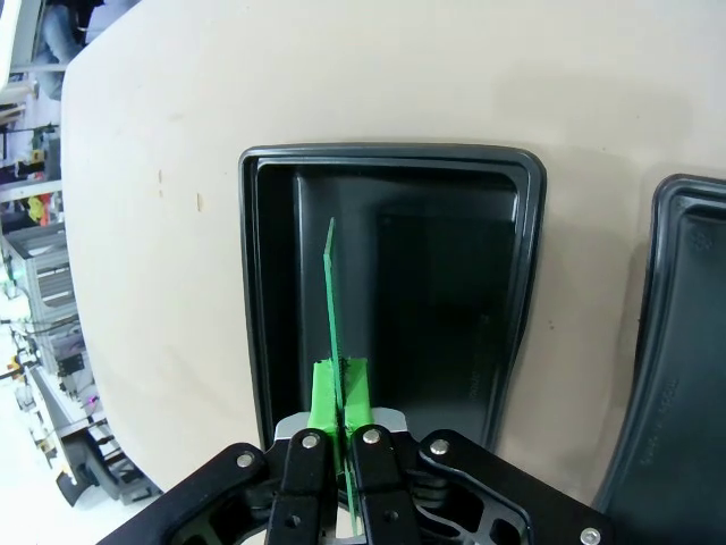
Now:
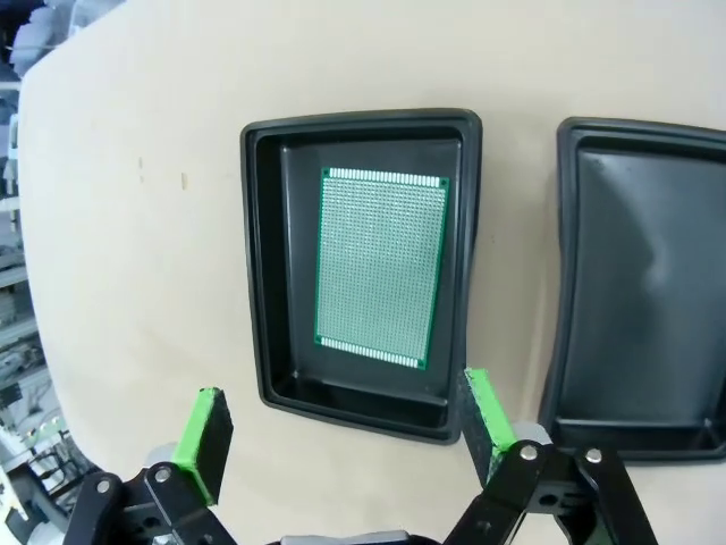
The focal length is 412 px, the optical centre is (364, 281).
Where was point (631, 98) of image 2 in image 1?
out of view
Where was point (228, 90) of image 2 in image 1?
[242, 99]
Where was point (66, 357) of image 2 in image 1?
[104, 355]
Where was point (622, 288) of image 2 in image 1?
[705, 403]
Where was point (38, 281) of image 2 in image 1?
[79, 278]
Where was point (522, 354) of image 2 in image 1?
[568, 462]
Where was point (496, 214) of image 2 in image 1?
[559, 290]
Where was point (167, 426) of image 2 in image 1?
[192, 444]
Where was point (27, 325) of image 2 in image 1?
hidden
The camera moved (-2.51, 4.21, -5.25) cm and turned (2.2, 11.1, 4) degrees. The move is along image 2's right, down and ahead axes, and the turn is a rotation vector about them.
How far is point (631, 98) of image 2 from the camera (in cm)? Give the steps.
In image 1: out of view, so can't triangulate
Estimated depth ≈ 17.1 cm
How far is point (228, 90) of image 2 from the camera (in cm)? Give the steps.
In image 1: (242, 99)
Lens distortion: too large to triangulate
Estimated depth ≈ 25.8 cm
